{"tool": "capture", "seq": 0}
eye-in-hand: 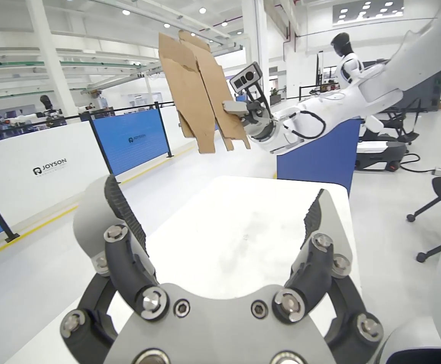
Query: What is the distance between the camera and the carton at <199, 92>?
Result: ~0.9 ft.
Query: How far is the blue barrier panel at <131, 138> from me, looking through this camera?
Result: ~10.7 ft.
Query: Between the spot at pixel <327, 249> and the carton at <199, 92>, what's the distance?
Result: ~0.9 ft.
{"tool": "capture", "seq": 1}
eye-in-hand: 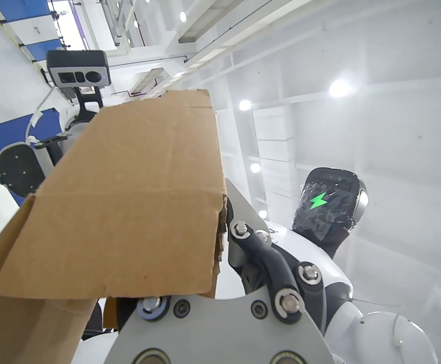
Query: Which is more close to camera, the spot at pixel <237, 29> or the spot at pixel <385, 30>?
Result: The spot at pixel <385, 30>.
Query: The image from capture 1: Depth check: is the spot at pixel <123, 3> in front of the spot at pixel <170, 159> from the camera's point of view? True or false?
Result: False.
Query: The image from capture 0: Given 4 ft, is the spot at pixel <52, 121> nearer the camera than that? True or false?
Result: False.
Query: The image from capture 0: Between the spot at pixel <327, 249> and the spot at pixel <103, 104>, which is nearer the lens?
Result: The spot at pixel <327, 249>.
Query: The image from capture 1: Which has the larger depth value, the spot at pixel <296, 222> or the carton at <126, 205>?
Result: The spot at pixel <296, 222>.
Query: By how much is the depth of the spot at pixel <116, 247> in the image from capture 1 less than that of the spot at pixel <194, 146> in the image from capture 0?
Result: 15.0 ft.
